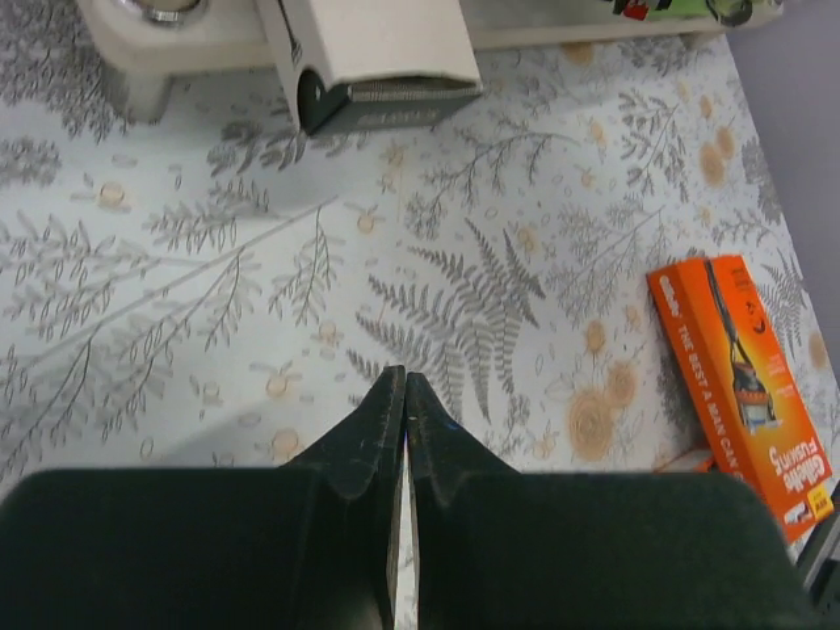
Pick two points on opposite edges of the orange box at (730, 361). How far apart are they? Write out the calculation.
Actual size: about 20.0 cm
Endpoints: (688, 260), (801, 533)
Apparent size = sqrt((801 - 688)^2 + (533 - 260)^2) = 295 px
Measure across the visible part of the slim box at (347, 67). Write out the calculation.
Actual size: about 6.2 cm
Endpoints: (277, 67), (477, 67)
Apparent size = 477 - 277 = 200 px
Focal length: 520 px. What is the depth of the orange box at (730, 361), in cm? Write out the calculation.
Depth = focal length * actual size / apparent size = 520 * 20.0 / 295 = 35.3 cm
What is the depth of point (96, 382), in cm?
18.2
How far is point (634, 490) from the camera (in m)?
0.033
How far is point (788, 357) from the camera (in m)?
0.482
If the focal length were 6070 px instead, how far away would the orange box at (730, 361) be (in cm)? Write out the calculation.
Depth = focal length * actual size / apparent size = 6070 * 20.0 / 295 = 411.5 cm
